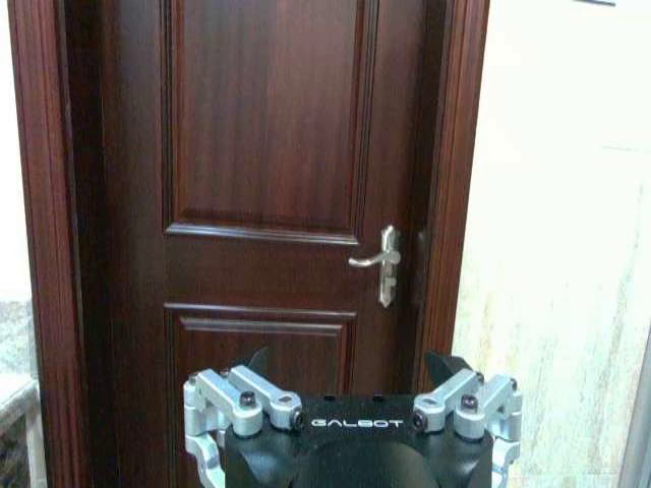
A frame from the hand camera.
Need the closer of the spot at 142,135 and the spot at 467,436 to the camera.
spot at 467,436
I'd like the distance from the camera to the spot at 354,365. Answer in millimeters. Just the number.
812
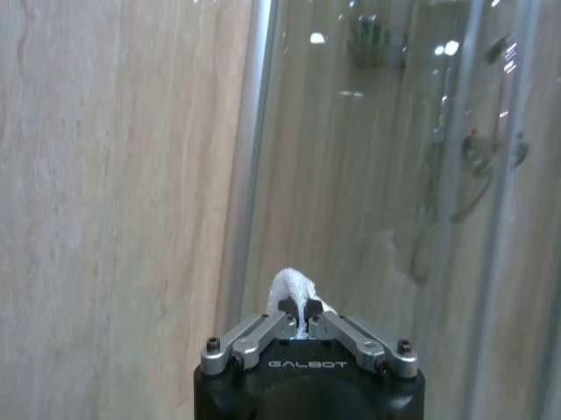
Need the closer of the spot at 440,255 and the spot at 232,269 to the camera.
spot at 440,255
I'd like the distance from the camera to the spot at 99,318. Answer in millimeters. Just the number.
362
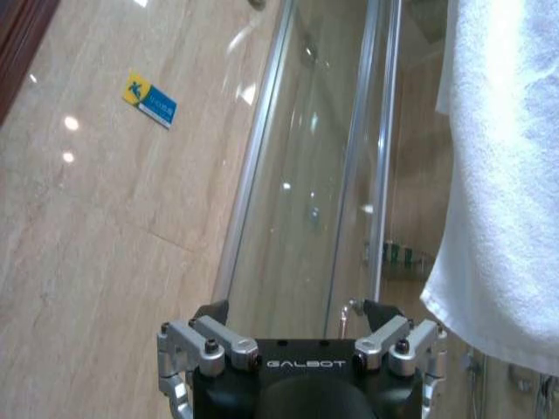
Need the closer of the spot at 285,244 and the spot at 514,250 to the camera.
spot at 514,250
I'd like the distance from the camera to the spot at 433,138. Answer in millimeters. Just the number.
1409
